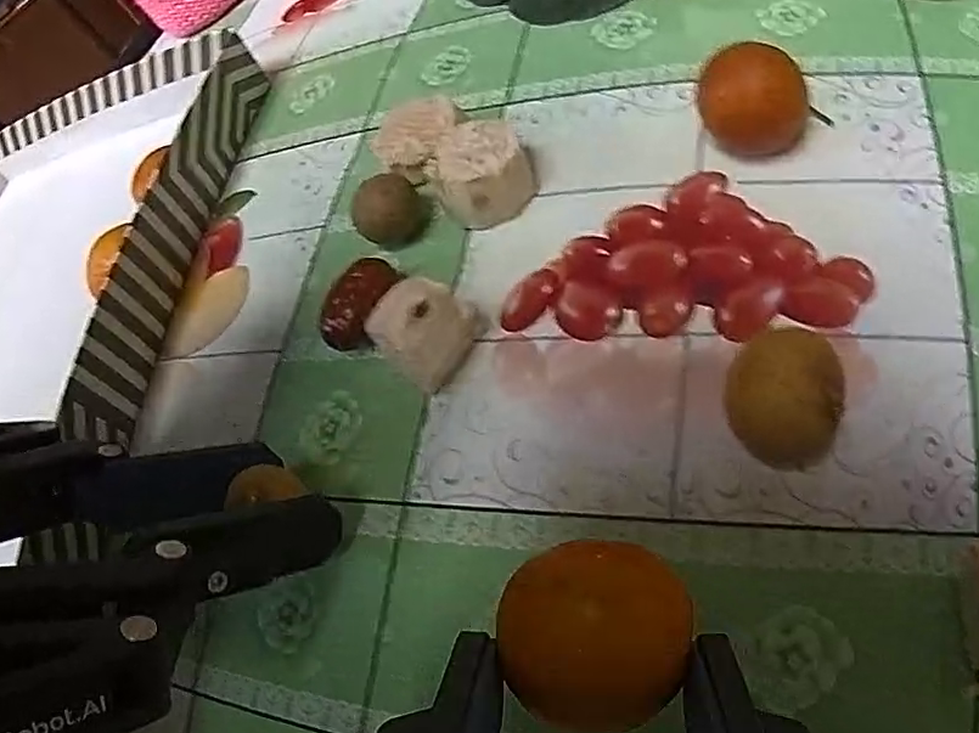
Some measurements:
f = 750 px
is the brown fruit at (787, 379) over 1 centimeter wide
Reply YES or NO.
YES
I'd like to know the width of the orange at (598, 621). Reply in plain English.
The estimated width of the orange at (598, 621) is 3.0 centimeters.
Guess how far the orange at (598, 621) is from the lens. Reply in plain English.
The distance from the camera to the orange at (598, 621) is 10.8 centimeters.
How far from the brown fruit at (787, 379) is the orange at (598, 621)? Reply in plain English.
The Euclidean distance from the orange at (598, 621) to the brown fruit at (787, 379) measures 6.4 centimeters.
